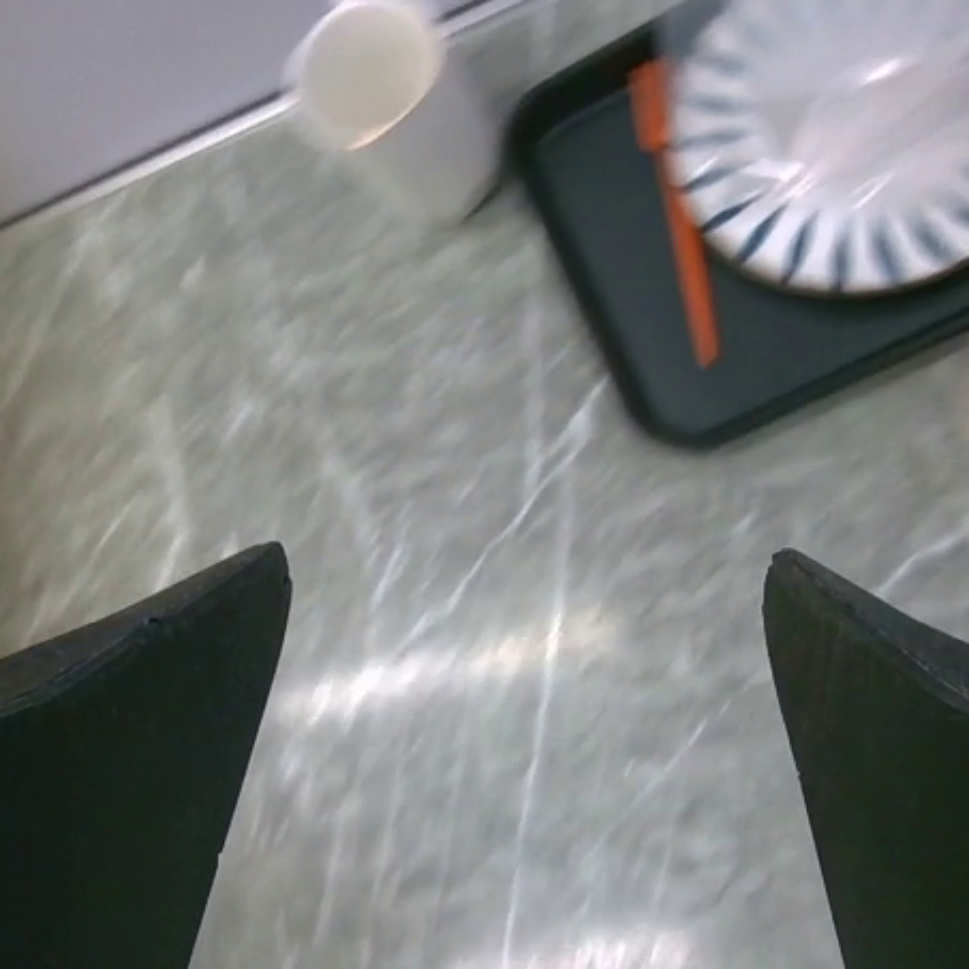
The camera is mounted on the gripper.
1. Suppose the striped plate seen at (x=863, y=180) gets bumped rightward in the photo. Does that move it toward the centre?
No.
2. Suppose someone pokes the striped plate seen at (x=863, y=180) so it slides right in the picture; does it go away from the centre or toward the centre of the frame?
Away from the centre.
